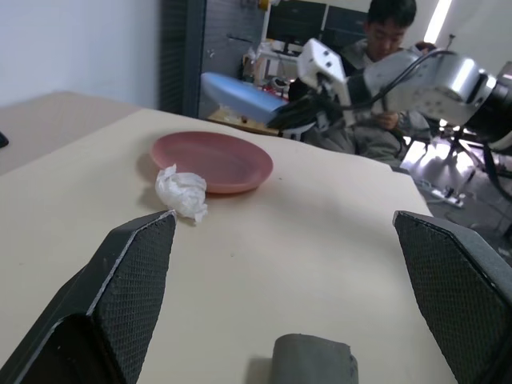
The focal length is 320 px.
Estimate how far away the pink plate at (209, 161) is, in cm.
48.0
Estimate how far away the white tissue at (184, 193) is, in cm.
38.0
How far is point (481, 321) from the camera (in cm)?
6.3
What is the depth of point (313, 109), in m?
0.404
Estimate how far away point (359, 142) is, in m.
1.330
